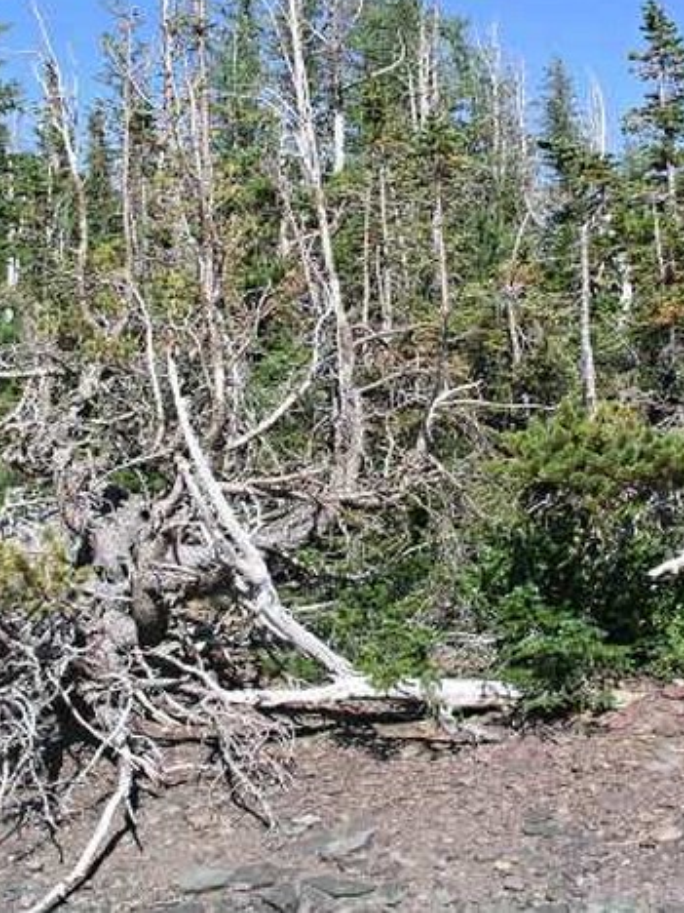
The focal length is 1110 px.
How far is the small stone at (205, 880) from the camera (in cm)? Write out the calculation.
Edge pixels: (178, 883), (234, 873)
Physical span ~ 30.4 cm
Span in the image = sqrt((234 - 178)**2 + (883 - 873)**2) = 57 px
Distance = focal length * physical span / span in the image = 1110 * 30.4 / 57 = 592.0 cm
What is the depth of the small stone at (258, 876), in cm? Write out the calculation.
Edge pixels: (228, 880), (282, 872)
Physical span ~ 29.1 cm
Span in the image = sqrt((282 - 228)**2 + (880 - 872)**2) = 55 px
Distance = focal length * physical span / span in the image = 1110 * 29.1 / 55 = 587.3 cm
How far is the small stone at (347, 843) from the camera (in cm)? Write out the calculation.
Edge pixels: (319, 853), (374, 836)
Physical span ~ 32.2 cm
Span in the image = sqrt((374 - 319)**2 + (853 - 836)**2) = 58 px
Distance = focal length * physical span / span in the image = 1110 * 32.2 / 58 = 616.2 cm
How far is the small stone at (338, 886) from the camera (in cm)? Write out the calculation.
Edge pixels: (304, 880), (372, 890)
Physical span ~ 36.0 cm
Span in the image = sqrt((372 - 304)**2 + (890 - 880)**2) = 69 px
Distance = focal length * physical span / span in the image = 1110 * 36.0 / 69 = 579.1 cm
